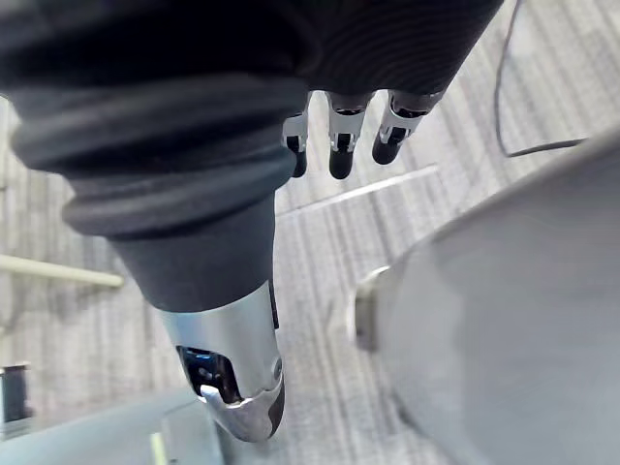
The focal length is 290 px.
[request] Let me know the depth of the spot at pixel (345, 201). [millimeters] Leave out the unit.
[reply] 541
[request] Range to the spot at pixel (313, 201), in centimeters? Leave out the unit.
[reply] 56
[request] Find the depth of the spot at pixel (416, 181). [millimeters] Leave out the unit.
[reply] 512
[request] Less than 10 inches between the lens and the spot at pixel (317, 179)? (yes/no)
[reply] No
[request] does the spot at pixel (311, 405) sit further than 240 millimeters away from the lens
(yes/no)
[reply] Yes
